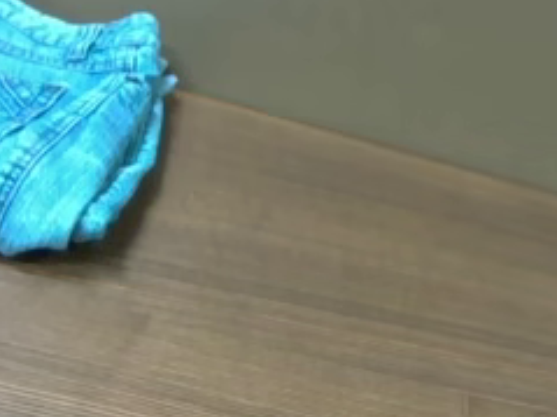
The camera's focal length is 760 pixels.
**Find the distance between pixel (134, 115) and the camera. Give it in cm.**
48.7cm

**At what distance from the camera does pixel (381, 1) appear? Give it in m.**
0.556m

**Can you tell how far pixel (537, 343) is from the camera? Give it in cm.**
42.1cm

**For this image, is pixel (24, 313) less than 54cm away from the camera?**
yes

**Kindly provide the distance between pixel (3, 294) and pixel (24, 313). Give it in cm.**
1.7cm

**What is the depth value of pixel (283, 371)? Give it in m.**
0.365m

